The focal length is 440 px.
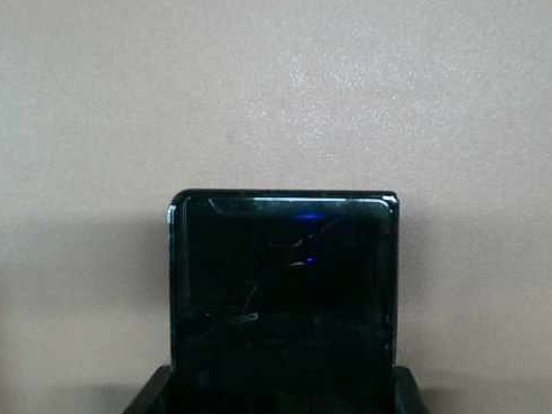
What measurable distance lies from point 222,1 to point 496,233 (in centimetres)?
11.3

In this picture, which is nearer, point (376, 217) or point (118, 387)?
point (376, 217)

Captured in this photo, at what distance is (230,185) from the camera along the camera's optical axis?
5.54 inches

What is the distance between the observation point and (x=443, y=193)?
135 millimetres

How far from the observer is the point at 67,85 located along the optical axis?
0.14 m

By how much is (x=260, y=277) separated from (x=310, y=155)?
0.04 metres

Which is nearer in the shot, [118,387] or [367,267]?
[367,267]

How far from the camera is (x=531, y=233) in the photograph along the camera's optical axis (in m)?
0.13

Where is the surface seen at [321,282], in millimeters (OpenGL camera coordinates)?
(14, -23, -129)

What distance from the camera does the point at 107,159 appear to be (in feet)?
0.47

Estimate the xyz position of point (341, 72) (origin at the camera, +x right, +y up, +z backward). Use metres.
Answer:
(0.021, 0.042, -0.135)

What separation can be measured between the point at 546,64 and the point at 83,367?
180mm

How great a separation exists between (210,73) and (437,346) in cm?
11.4

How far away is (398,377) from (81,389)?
10.7cm

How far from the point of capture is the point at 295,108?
0.450 feet

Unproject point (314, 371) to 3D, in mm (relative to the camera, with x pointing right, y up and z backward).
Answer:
(12, -50, -130)

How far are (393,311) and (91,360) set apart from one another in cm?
10.1

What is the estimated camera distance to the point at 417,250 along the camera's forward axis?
13.7 centimetres

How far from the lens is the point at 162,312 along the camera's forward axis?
0.15 meters

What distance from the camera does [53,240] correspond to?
0.15m
